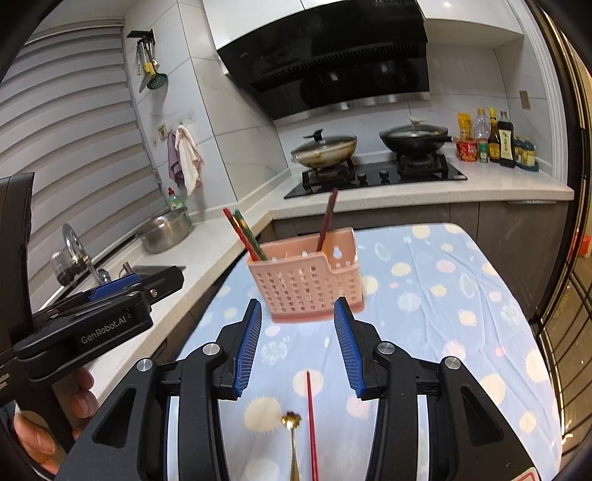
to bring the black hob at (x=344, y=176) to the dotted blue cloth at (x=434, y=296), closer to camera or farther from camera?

Closer.

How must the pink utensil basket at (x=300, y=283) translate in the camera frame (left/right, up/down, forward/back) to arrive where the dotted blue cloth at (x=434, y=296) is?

10.0 inches to the right, 1.3 inches down and 0.2 inches back.

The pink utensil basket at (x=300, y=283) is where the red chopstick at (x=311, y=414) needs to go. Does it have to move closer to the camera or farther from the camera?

Farther.

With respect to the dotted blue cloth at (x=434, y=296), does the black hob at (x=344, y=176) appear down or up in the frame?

Up.

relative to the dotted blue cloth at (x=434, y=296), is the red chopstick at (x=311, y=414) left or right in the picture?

Left.

